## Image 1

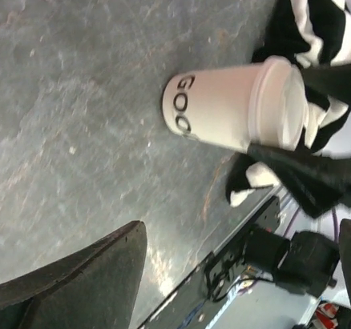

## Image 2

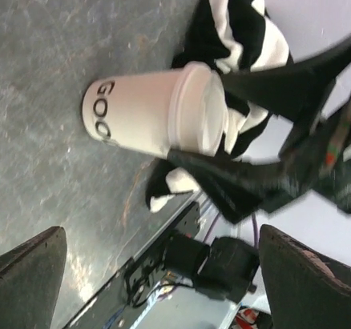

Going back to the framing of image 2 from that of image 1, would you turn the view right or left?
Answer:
right
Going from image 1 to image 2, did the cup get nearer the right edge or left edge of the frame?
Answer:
left edge
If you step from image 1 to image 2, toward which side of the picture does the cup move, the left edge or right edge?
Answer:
left edge
